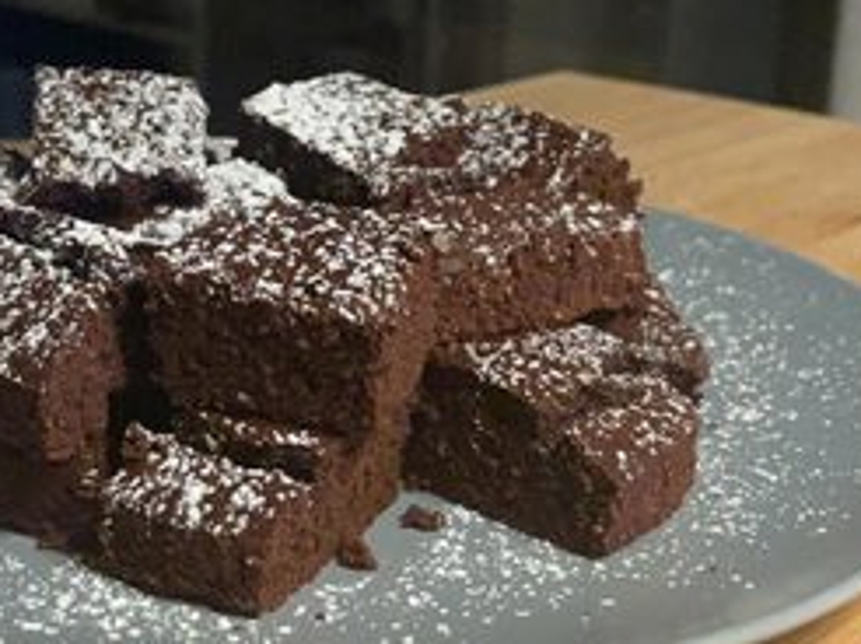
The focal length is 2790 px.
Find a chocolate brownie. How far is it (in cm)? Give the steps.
Pixel: (292, 316)
Edges: (152, 316), (432, 316)
Size in the image = 432 - 152 = 280 px
Physical size ≈ 5.4 cm
Depth = focal length * physical size / size in the image = 2790 * 5.4 / 280 = 53.8 cm
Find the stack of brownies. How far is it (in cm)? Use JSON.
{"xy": [264, 330], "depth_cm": 53.0}
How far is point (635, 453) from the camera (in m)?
0.53
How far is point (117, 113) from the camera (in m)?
0.62
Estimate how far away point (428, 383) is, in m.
0.55
